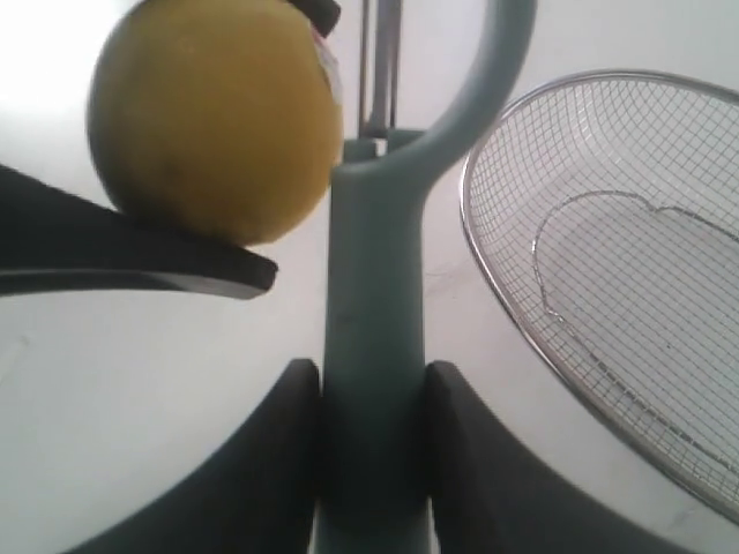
### Could you estimate how far pixel 659,28 is from the camera in cm? Round it. Format: JSON
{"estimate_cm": 46}

### So how far away from us is pixel 184,504 in this picture in cm? Round it. Format: JSON
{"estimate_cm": 7}

### Could you estimate how far pixel 463,455 is from the camera in cm? Round it. Format: JSON
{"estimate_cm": 8}

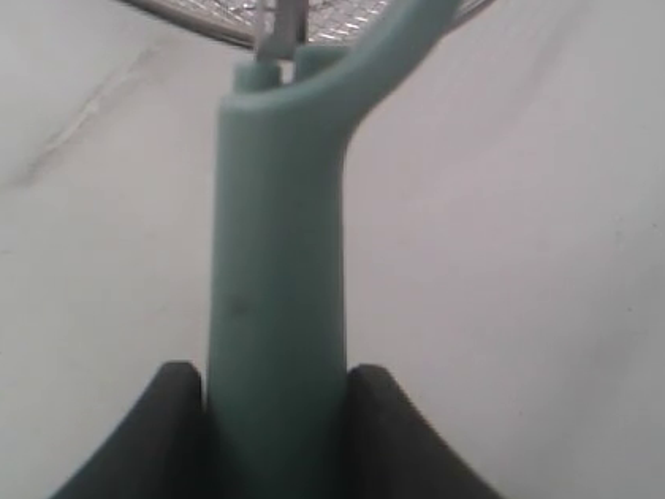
### Could you estimate how far pixel 618,94 is from the camera in cm? Round it. Format: JSON
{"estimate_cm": 36}

### So how far away from us is pixel 391,70 in this picture in cm? Round it. Format: JSON
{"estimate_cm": 12}

### Could you estimate how far pixel 132,474 is from the camera in cm? Round it. Format: JSON
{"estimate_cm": 8}

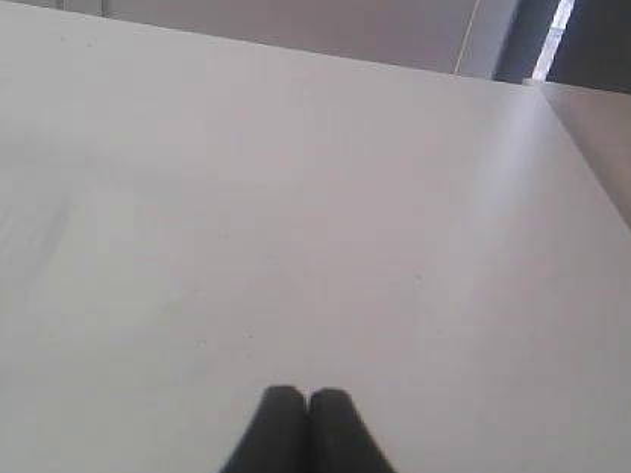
### Could you estimate how far pixel 58,41 is from the camera in cm? Round it. Format: JSON
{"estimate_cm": 63}

### So how far away from us is pixel 521,76 in this picture in cm? Round it. Format: JSON
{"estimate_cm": 121}

### Could you estimate how far pixel 76,143 is from the camera in cm? Round it. Format: JSON
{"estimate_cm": 50}

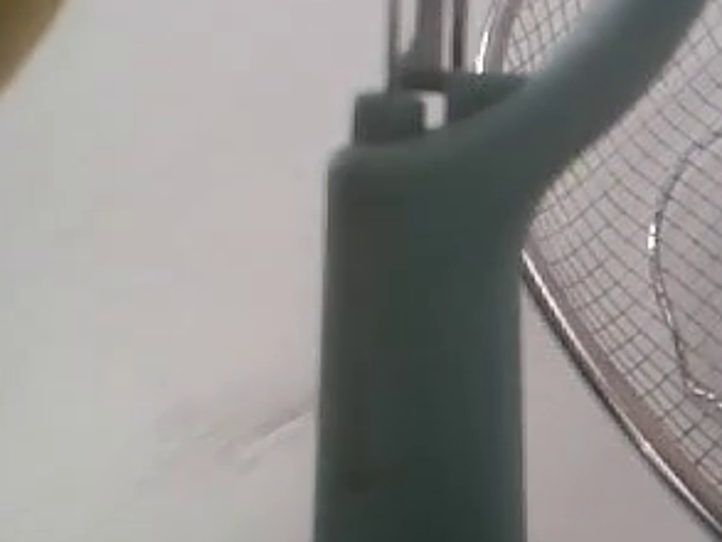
### Could you estimate how far pixel 203,198 is from the camera in cm? Round it. Format: JSON
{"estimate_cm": 34}

### So how far away from us is pixel 23,210 in this picture in cm? Round it. Format: JSON
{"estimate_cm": 34}

### Could you estimate how far pixel 215,200 is from the camera in cm? Round it. Format: JSON
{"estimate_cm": 34}

